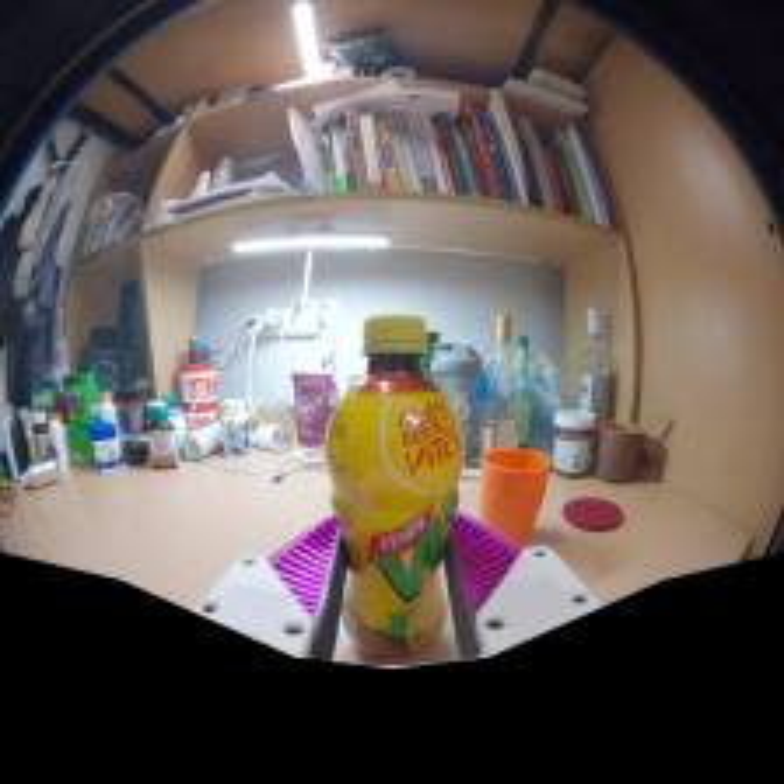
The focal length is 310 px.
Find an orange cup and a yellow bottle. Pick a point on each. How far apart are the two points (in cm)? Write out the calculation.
Orange cup: pixel (512, 484), depth ≈ 26.2 cm
Yellow bottle: pixel (393, 442), depth ≈ 9.8 cm
Difference across the image ≈ 13.2 cm
Depth difference = 26.2 − 9.8 = 16.4 cm
Total distance = √(difference across the image² + depth difference²) = √(13.2² + 16.4²) = 21.1 cm
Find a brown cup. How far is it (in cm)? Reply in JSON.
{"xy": [617, 446], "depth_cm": 39.9}
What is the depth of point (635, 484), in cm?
38.4
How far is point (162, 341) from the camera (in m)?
0.548
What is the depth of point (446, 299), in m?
0.806
